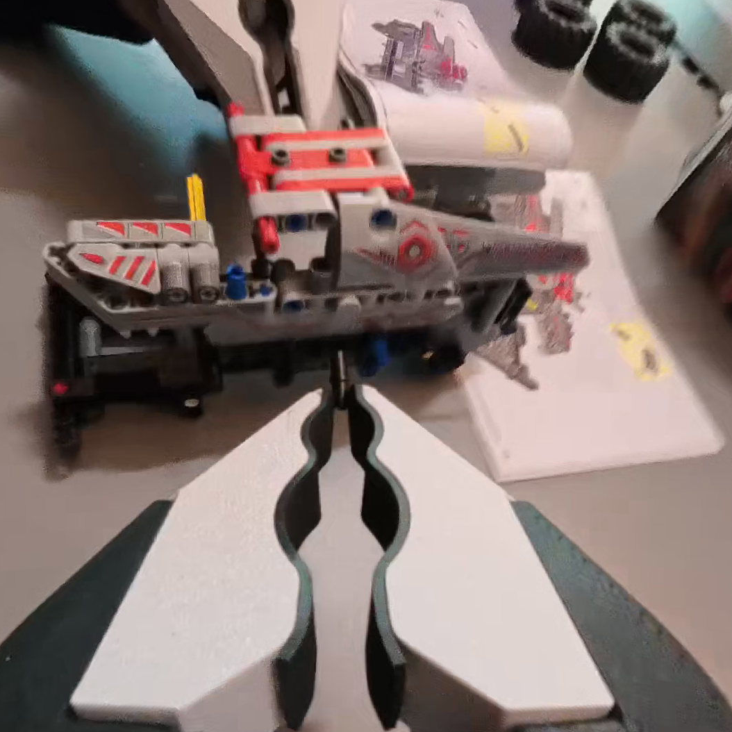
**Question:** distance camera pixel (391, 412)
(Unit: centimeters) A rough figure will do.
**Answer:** I'd estimate 12 centimeters.

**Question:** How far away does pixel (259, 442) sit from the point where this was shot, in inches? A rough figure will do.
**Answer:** About 4 inches.

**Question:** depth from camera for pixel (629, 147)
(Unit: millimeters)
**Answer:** It's 422 millimeters away.

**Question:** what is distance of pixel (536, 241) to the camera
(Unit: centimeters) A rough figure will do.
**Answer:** It's 19 centimeters away.

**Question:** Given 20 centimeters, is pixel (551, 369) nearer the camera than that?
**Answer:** no

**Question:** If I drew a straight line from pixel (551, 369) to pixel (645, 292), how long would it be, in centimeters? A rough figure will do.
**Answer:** It's about 10 centimeters.

